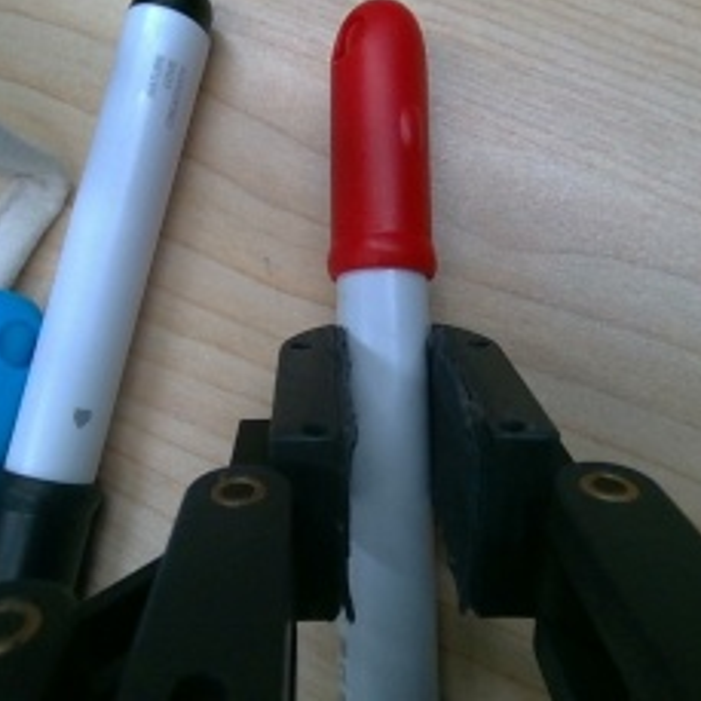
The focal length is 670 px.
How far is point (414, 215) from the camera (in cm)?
8.8
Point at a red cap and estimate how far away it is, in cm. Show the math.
Pixel: (378, 62)
Edge pixels: (332, 137), (427, 137)
Apparent span = 427 - 332 = 95 px
Real span ≈ 1.3 cm
Depth = focal length · real span / apparent span = 670 · 1.3 / 95 = 9.2 cm
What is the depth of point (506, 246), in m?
0.12
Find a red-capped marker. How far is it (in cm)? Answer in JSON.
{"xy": [381, 249], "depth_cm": 8.6}
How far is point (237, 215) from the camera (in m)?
0.12
